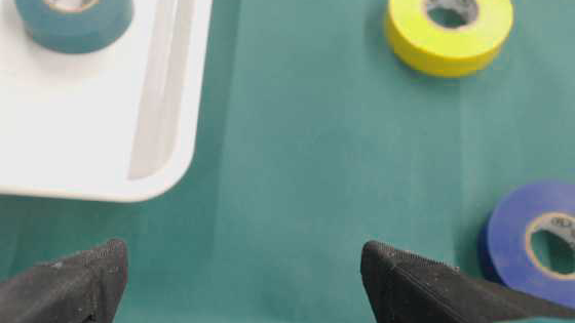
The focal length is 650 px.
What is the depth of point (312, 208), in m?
0.363
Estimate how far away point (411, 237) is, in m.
0.357
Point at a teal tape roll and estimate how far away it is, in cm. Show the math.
Position in the image: (74, 21)
Edges: (24, 20), (130, 20)
Apparent size = 130 - 24 = 106 px
Physical size ≈ 6.3 cm
Distance = focal length * physical size / apparent size = 650 * 6.3 / 106 = 38.6 cm
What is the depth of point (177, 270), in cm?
35.0
